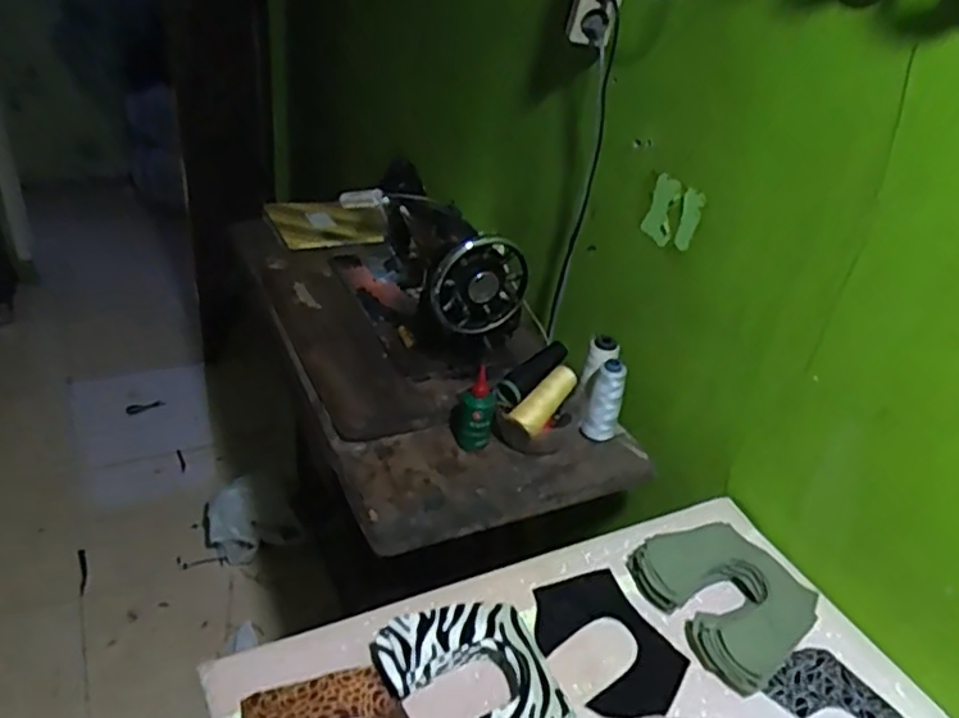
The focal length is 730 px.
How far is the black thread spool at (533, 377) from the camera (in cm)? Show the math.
Opposite edges: (498, 403), (562, 343)
Physical span: about 11.5 cm
Span in pixels = sqrt((562 - 498)^2 + (403 - 343)^2) = 88 px
Distance = focal length * physical span / span in pixels = 730 * 11.5 / 88 = 95.4 cm
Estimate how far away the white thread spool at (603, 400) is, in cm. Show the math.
Opposite edges: (610, 358), (596, 442)
Physical span: about 11.1 cm
Span in pixels = sqrt((610 - 596)^2 + (442 - 358)^2) = 85 px
Distance = focal length * physical span / span in pixels = 730 * 11.1 / 85 = 95.3 cm
